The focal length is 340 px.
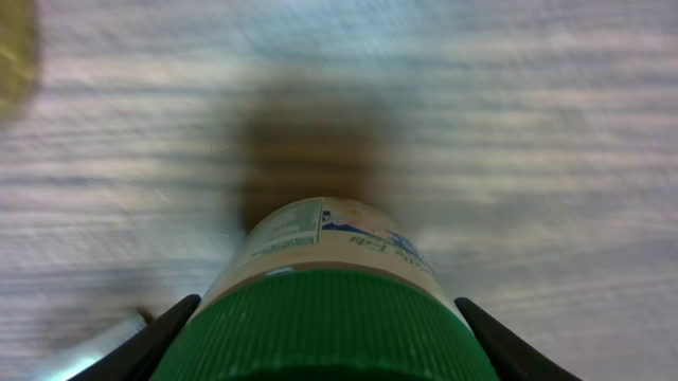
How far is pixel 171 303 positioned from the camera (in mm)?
129

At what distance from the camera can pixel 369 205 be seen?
0.122 m

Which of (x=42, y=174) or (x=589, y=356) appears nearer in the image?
(x=42, y=174)

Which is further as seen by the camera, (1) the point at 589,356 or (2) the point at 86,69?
(1) the point at 589,356

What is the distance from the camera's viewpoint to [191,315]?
0.239 feet

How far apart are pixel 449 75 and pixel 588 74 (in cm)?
4.7

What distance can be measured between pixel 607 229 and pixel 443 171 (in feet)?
0.219

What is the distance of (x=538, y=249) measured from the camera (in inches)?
5.00

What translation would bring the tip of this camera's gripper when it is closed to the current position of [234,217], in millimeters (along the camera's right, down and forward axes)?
(-36, -25, 27)

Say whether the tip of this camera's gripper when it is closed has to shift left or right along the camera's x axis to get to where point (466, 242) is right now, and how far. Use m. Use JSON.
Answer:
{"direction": "right", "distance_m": 0.048}

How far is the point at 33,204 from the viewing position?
119 millimetres

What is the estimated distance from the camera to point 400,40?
0.360 ft

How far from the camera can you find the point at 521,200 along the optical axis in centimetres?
12.3

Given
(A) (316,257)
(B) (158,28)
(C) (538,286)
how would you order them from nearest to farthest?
1. (A) (316,257)
2. (B) (158,28)
3. (C) (538,286)

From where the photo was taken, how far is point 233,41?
109mm

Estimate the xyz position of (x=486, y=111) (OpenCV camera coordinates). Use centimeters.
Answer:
(5.1, -2.6, 11.5)

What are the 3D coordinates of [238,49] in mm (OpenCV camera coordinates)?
(-31, -45, 109)

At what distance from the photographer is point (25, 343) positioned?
13.1 cm

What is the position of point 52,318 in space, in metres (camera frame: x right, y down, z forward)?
(-0.108, 0.049, 0.129)

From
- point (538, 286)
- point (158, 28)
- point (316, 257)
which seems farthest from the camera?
point (538, 286)

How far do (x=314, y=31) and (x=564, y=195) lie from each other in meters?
0.104

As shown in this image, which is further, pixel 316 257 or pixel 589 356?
pixel 589 356

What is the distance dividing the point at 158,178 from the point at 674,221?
0.613ft

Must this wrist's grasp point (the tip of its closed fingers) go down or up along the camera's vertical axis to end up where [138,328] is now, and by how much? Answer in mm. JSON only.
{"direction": "down", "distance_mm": 18}

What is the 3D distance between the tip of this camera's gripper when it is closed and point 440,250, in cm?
5.1

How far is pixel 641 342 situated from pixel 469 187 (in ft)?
0.325

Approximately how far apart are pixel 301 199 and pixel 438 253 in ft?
0.177
